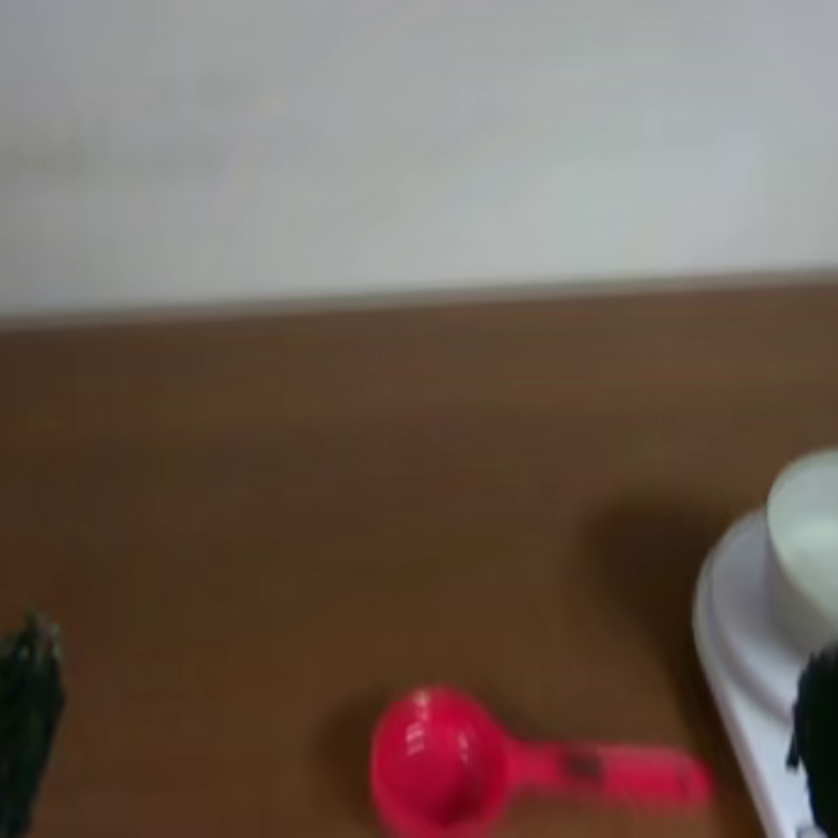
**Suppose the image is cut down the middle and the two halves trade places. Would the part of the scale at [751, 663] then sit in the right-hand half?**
no

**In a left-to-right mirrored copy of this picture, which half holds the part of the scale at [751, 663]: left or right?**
left

